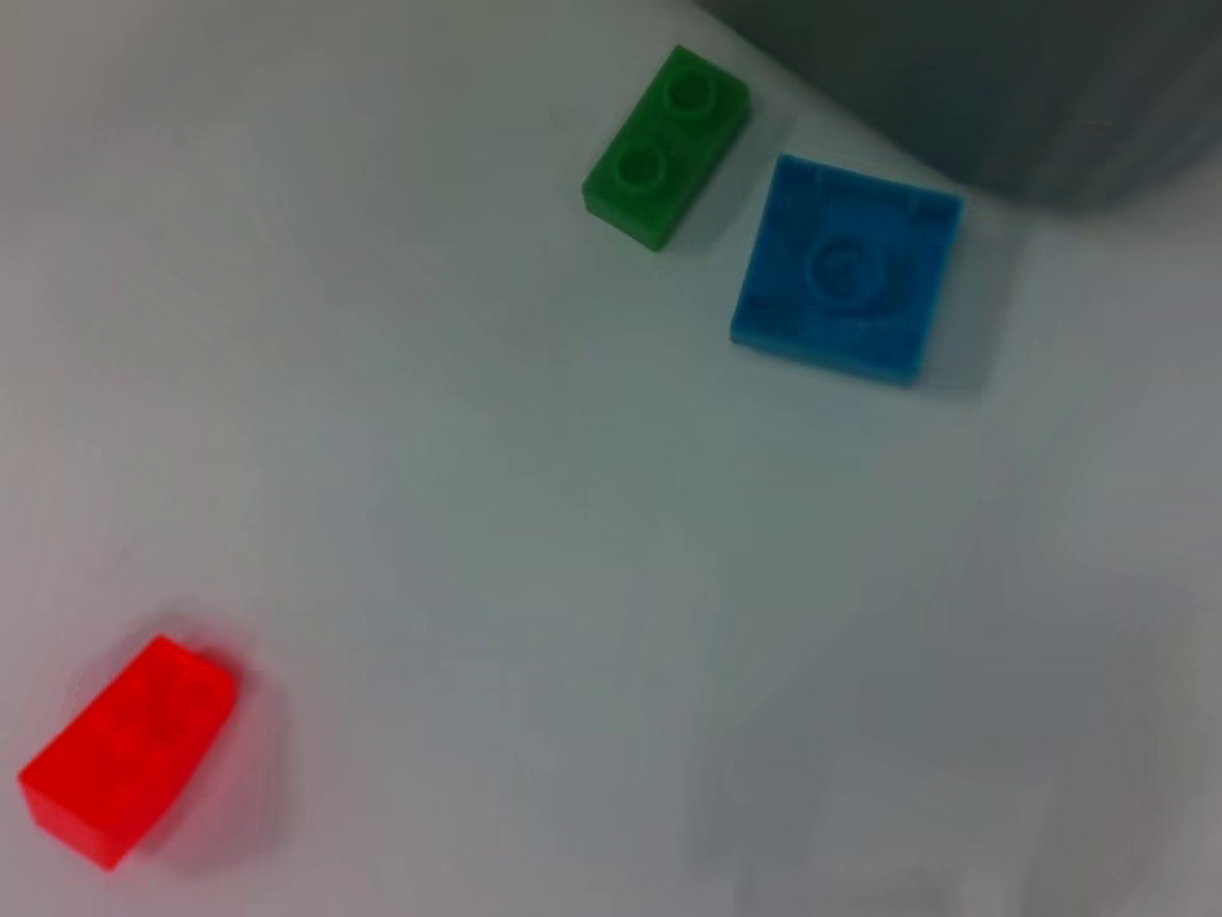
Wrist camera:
The red block at pixel 111,772 sits 18 cm from the camera.
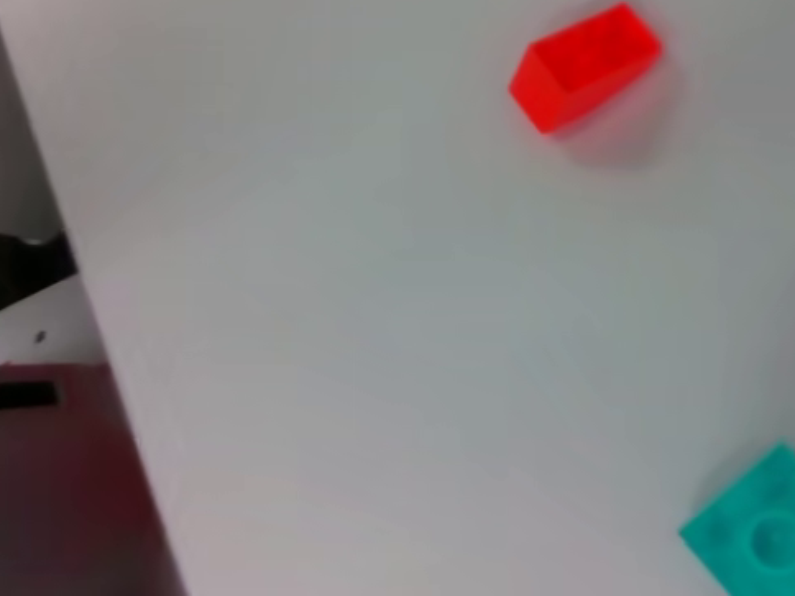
The red block at pixel 579,66 sits 24 cm from the camera.
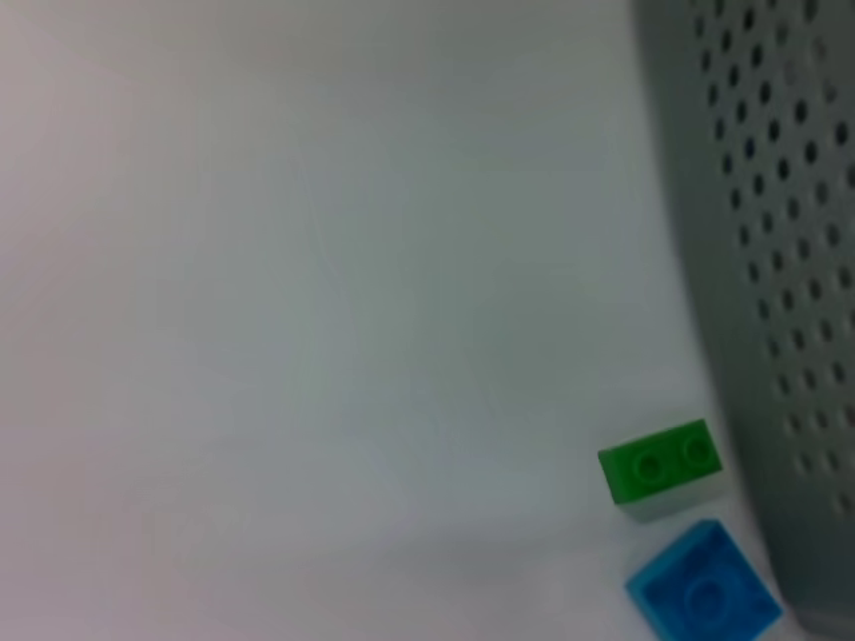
The green block at pixel 665,460 sits 23 cm from the camera.
